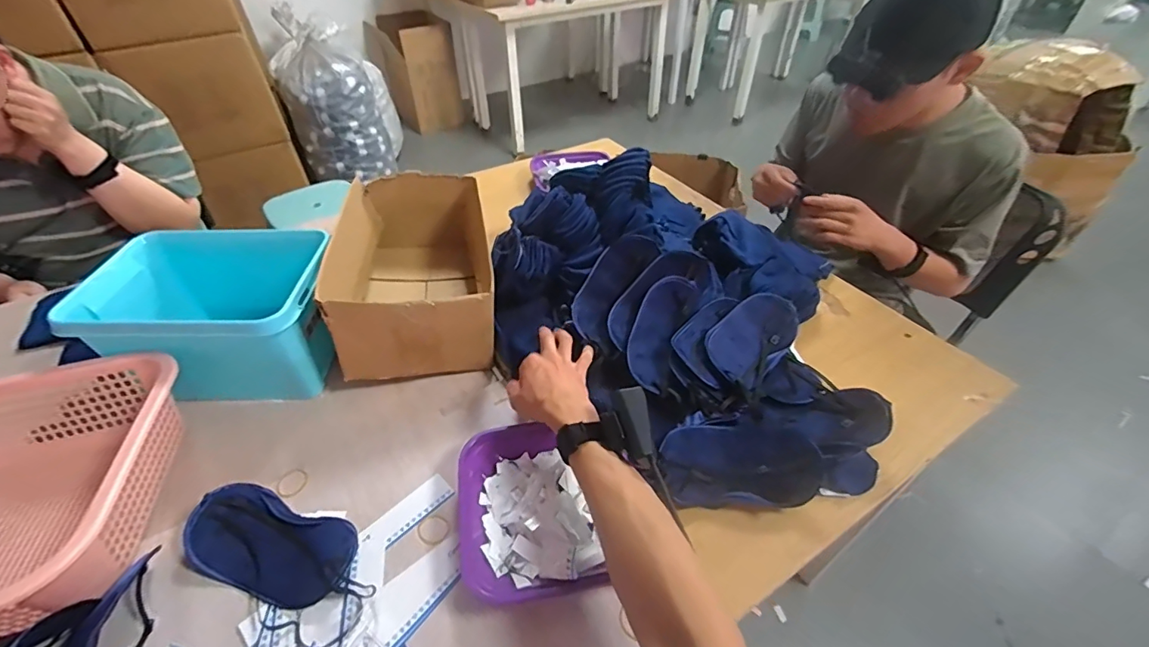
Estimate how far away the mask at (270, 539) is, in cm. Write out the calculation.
Edge pixels: (188, 517), (350, 581)
Actual size: about 17.5 cm
Size in the image = sqrt((350 - 188)^2 + (581 - 517)^2) = 174 px
Focal length: about 480 px
Distance = focal length * actual size / size in the image = 480 * 17.5 / 174 = 48.3 cm
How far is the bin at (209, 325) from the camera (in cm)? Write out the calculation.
Edge pixels: (48, 321), (324, 321)
Actual size: about 37.3 cm
Size in the image = 324 - 48 = 276 px
Distance = focal length * actual size / size in the image = 480 * 37.3 / 276 = 64.9 cm
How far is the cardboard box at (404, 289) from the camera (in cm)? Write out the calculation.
Edge pixels: (404, 172), (403, 377)
Actual size: about 31.6 cm
Size in the image = sqrt((404 - 403)^2 + (377 - 172)^2) = 205 px
Distance = focal length * actual size / size in the image = 480 * 31.6 / 205 = 74.0 cm
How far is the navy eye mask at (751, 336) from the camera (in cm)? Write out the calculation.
Edge pixels: (788, 300), (722, 375)
Actual size: about 13.1 cm
Size in the image = sqrt((788 - 722)^2 + (375 - 300)^2) = 100 px
Distance = focal length * actual size / size in the image = 480 * 13.1 / 100 = 62.9 cm
